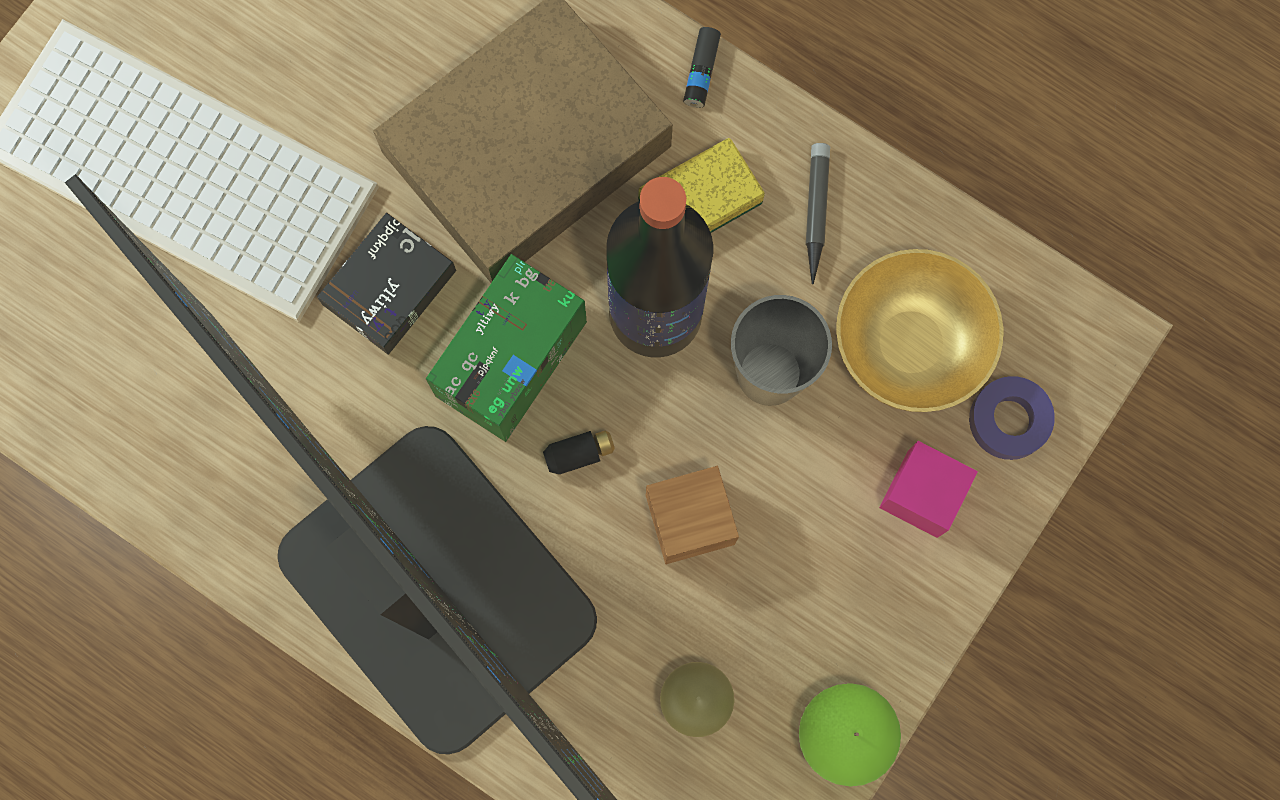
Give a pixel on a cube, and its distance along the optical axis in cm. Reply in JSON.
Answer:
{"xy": [691, 514], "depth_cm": 133.2}

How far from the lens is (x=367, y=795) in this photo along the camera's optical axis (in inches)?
83.98

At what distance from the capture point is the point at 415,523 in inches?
54.19

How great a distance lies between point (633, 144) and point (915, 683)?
47.9 cm

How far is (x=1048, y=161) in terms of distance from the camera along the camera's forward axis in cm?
229.5

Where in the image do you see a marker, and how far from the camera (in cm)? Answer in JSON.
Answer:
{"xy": [817, 204], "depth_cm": 142.3}

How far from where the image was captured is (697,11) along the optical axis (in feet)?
7.650

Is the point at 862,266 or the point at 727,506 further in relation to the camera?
the point at 862,266

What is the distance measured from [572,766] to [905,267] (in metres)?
0.592

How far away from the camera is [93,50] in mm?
1443

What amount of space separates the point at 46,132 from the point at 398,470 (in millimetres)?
405

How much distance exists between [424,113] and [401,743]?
3.283ft

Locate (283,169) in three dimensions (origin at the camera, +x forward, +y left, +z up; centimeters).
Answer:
(142.7, 29.1, 18.8)

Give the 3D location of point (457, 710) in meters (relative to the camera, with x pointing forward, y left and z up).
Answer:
(1.349, 0.141, -0.240)

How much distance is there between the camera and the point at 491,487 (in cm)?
138.2

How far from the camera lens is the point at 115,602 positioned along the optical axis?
2.176 meters

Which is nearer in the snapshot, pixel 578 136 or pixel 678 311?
pixel 678 311

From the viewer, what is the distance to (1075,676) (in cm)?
216.6
